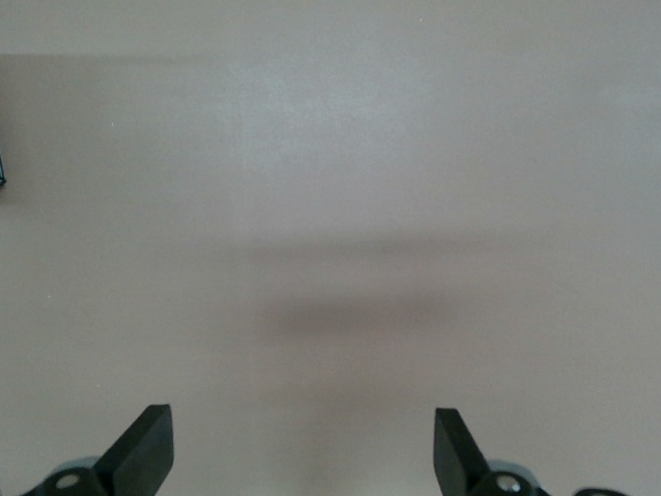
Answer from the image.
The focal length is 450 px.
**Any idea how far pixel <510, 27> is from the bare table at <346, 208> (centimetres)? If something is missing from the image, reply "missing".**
29.3 centimetres

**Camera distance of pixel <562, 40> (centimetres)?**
53.6 centimetres

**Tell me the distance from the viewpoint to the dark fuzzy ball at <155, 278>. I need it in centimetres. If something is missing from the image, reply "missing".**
missing

